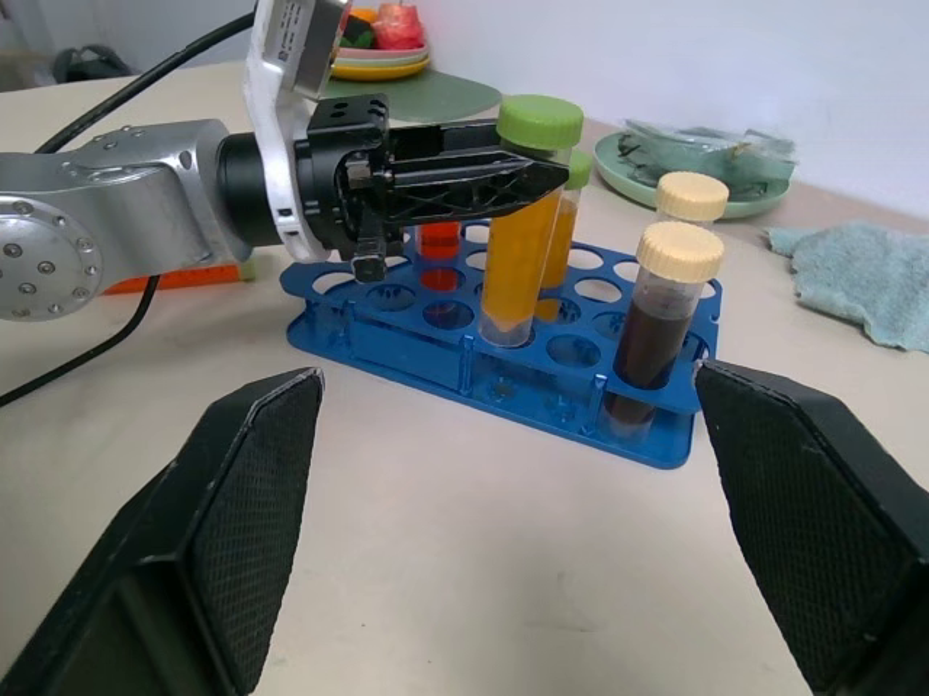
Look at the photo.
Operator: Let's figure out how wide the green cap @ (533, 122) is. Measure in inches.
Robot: 1.2 inches
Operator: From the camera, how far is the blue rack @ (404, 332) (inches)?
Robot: 12.0 inches
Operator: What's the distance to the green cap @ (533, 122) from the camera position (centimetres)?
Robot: 21.3 centimetres
